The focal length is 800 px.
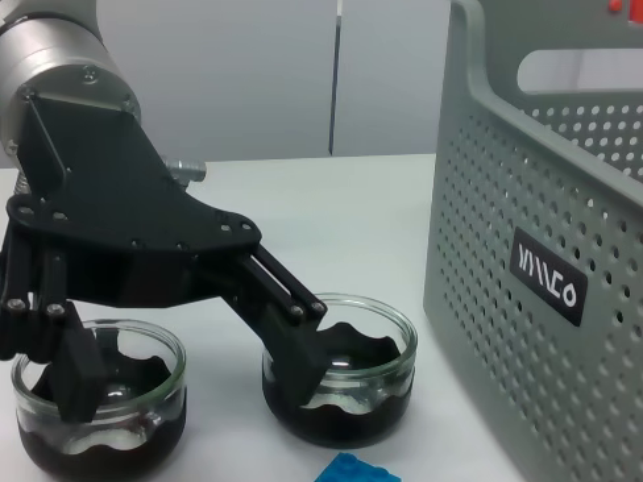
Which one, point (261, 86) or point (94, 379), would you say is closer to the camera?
point (94, 379)

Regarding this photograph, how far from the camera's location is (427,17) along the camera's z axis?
2.661ft

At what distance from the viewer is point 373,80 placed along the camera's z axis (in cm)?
83.4

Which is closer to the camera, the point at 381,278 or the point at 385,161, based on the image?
the point at 381,278

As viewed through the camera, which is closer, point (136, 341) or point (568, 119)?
point (136, 341)

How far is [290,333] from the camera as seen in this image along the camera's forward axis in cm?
27.7

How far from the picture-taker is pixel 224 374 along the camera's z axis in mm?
431

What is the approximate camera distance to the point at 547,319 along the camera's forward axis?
1.088 feet

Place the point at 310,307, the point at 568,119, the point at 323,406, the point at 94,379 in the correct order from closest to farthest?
1. the point at 94,379
2. the point at 310,307
3. the point at 323,406
4. the point at 568,119

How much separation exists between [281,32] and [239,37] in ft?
0.14

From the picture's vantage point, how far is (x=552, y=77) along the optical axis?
2.766ft

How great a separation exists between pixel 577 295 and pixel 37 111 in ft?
0.71

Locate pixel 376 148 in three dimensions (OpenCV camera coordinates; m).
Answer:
(0.059, -0.101, 0.867)

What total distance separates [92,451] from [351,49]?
1.891ft

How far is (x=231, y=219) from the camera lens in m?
0.29

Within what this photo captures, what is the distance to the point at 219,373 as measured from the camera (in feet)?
1.42

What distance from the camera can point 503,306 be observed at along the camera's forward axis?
1.207 feet

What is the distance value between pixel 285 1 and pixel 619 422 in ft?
1.95

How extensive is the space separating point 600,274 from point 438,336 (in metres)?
0.17

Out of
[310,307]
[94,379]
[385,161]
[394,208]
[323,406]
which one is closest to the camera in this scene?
[94,379]

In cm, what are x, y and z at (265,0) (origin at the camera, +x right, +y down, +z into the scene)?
(-5.5, -23.5, 78.4)

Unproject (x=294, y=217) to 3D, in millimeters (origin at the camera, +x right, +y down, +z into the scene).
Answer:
(-21, -18, 622)

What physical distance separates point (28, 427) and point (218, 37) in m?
0.54
